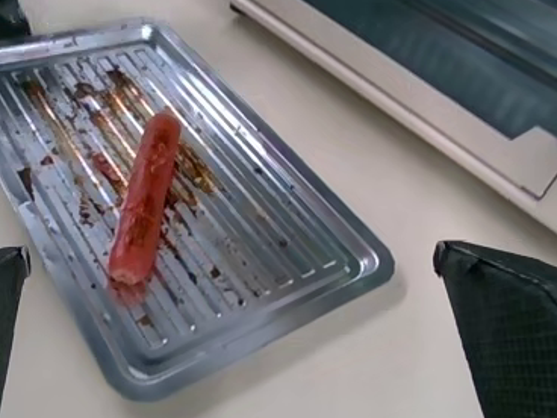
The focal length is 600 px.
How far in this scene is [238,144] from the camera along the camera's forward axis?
1.077 feet

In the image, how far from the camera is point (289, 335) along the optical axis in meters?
0.25

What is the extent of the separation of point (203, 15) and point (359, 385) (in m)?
0.30

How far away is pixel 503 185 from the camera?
313mm

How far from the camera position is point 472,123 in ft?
1.04

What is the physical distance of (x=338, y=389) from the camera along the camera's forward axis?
23.6cm

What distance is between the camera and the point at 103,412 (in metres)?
0.21

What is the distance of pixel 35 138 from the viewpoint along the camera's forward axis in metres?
0.30

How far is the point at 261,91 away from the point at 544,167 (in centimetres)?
17.1

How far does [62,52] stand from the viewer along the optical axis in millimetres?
354

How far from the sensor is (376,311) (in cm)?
26.7

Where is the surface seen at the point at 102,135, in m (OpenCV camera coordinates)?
(-0.094, -0.039, 0.311)

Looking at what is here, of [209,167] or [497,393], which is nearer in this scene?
[497,393]

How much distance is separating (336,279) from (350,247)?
0.02 m

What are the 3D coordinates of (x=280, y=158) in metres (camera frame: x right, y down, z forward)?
(0.001, -0.027, 0.327)

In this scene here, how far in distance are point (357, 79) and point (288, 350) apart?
0.564ft

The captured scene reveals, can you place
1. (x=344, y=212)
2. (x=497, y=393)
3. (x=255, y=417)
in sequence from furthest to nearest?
1. (x=344, y=212)
2. (x=255, y=417)
3. (x=497, y=393)

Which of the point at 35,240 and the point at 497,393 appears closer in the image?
the point at 497,393

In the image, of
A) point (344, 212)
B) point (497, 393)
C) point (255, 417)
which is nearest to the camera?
point (497, 393)

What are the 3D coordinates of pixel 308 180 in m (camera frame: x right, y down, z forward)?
(0.015, -0.015, 0.320)

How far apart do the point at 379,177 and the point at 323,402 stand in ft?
0.48

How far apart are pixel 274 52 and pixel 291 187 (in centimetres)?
14.4
